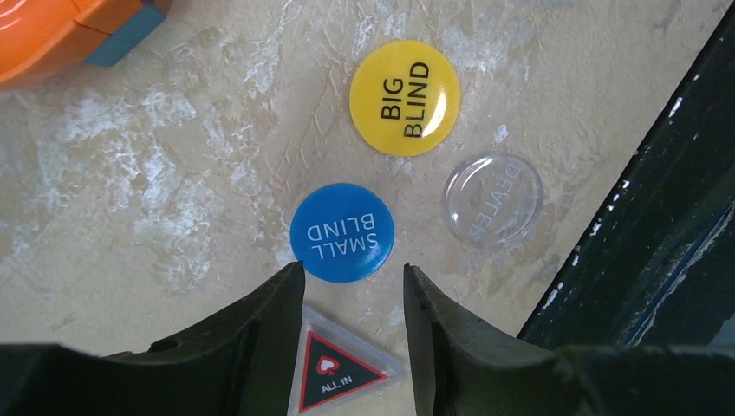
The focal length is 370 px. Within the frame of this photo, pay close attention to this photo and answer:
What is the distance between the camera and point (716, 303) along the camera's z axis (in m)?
0.218

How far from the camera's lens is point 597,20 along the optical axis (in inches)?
6.66

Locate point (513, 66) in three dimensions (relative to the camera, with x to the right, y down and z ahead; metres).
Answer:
(0.065, -0.067, 0.171)

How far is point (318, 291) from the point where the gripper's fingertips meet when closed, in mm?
52

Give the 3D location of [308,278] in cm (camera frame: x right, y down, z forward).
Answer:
(-3.3, 3.4, 19.0)

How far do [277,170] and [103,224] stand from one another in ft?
0.276

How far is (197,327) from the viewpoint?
85 millimetres

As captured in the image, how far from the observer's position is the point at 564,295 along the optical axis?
0.686 feet

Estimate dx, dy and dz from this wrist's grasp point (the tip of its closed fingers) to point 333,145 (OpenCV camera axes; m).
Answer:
(-0.011, -0.055, 0.024)

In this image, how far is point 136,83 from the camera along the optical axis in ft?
0.507

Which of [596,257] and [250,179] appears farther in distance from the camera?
[596,257]

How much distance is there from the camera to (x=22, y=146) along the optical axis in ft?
0.513

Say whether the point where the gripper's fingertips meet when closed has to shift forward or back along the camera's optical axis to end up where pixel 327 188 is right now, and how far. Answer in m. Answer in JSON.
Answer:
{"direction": "forward", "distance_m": 0.026}

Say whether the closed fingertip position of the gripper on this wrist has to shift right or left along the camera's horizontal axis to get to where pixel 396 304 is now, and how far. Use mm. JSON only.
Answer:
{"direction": "right", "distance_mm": 20}

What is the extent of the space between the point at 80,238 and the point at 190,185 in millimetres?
58

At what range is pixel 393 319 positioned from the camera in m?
0.203

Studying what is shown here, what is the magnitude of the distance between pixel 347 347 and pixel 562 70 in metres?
0.173

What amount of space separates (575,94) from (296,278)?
15.5cm

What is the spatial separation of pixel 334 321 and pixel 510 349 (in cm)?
14.3

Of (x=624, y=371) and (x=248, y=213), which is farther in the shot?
(x=248, y=213)

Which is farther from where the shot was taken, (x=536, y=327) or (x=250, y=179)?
(x=536, y=327)

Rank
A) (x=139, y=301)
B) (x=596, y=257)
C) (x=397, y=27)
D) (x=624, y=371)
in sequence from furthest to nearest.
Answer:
(x=596, y=257) > (x=139, y=301) > (x=397, y=27) > (x=624, y=371)

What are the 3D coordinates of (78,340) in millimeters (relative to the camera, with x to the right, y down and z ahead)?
(-148, 65, 185)

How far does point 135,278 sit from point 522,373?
0.627ft

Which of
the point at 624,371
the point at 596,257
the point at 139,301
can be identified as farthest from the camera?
the point at 596,257

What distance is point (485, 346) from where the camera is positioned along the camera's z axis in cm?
7.3

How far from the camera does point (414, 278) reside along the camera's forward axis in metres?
0.124
